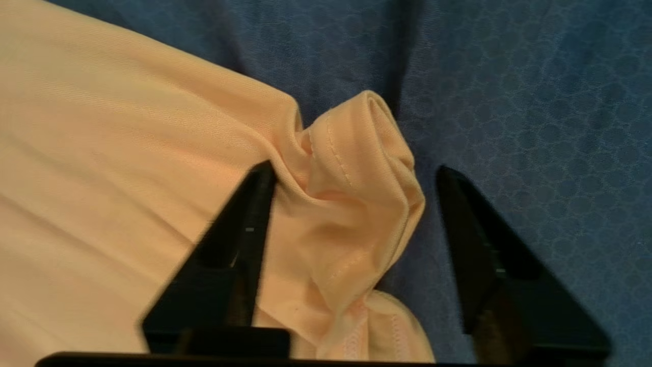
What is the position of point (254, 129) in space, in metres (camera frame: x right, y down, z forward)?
(-0.028, -0.021, 0.129)

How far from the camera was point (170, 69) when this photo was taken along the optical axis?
128 millimetres

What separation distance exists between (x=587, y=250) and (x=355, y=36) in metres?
0.125

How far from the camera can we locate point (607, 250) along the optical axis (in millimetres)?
129

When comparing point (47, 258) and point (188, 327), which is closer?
point (188, 327)

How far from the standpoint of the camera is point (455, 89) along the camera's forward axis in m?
0.131

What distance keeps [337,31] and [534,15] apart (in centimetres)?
7.4

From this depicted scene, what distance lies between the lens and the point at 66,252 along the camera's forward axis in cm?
15.5

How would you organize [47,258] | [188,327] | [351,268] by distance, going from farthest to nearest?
1. [47,258]
2. [351,268]
3. [188,327]

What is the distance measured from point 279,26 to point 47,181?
0.429 ft

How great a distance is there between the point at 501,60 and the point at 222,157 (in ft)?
0.378

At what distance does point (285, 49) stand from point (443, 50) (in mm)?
62

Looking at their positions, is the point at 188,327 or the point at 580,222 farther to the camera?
the point at 580,222

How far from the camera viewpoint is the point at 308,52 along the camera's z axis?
0.135m

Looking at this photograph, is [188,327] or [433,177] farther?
[433,177]

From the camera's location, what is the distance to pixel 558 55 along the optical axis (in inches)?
4.88

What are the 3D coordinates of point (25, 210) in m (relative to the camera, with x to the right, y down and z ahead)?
(-0.147, 0.013, 0.161)

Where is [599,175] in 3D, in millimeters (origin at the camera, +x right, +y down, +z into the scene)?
(102, -3, 124)

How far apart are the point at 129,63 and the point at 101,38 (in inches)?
0.76

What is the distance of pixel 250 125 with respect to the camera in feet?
0.422

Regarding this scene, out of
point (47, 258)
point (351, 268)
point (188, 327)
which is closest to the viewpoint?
point (188, 327)

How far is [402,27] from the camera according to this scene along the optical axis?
0.427ft

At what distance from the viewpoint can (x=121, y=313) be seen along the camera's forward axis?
0.151m
